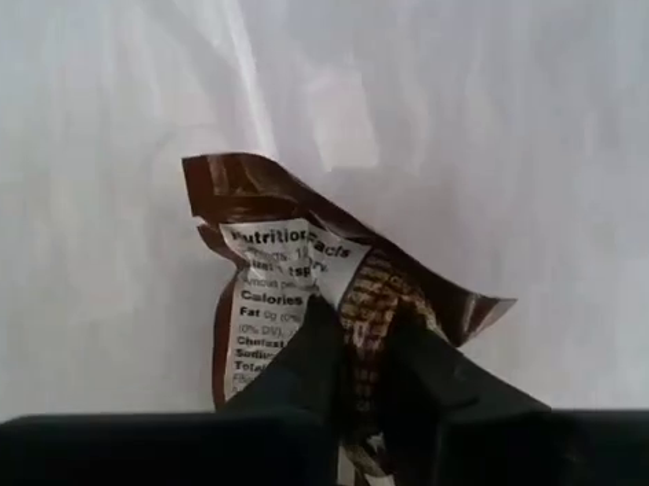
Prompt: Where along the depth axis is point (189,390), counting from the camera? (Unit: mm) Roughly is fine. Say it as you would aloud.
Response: One hundred nine millimetres

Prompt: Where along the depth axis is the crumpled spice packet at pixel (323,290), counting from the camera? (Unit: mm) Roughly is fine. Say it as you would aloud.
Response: Ninety-five millimetres

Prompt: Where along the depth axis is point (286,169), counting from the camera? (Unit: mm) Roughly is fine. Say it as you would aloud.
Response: One hundred three millimetres

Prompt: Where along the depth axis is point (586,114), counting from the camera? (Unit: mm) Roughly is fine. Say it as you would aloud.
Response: One hundred millimetres

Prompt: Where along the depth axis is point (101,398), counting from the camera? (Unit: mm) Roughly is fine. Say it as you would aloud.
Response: One hundred ten millimetres

